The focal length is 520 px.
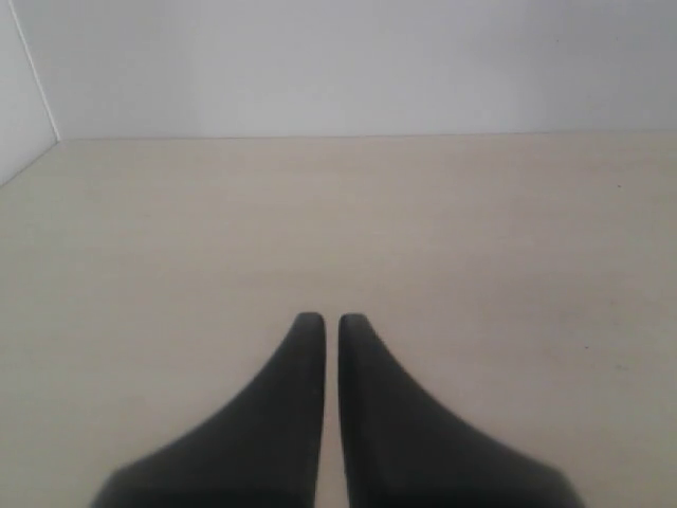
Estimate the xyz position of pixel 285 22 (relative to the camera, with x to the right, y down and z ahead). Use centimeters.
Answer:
(-5.8, -23.3, 58.7)

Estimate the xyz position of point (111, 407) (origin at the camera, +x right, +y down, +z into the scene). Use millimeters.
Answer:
(-142, 112, 331)

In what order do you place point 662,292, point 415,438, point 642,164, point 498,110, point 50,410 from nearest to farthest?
point 415,438 → point 50,410 → point 662,292 → point 642,164 → point 498,110

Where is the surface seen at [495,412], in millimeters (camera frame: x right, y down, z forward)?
(94, 107, 310)

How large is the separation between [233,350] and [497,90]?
0.438 m

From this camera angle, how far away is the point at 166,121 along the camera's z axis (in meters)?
0.674

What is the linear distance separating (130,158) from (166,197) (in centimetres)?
12.9

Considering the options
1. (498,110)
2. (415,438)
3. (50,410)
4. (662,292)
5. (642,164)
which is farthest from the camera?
(498,110)

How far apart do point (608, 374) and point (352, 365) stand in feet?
0.970

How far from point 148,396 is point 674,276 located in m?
0.388

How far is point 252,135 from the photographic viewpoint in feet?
2.215

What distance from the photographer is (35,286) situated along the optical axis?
0.442m

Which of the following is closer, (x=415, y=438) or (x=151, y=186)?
(x=415, y=438)

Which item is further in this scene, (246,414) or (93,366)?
(93,366)

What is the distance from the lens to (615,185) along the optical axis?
0.516 metres

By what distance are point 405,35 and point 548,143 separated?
20.6cm

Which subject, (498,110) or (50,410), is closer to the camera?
(50,410)

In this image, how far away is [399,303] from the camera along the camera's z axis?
15.53 inches

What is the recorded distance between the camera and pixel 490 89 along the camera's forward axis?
0.614 metres

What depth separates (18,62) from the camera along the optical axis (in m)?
0.619

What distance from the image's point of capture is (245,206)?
20.88 inches

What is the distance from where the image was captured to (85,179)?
23.95 inches

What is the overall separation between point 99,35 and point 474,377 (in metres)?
0.559
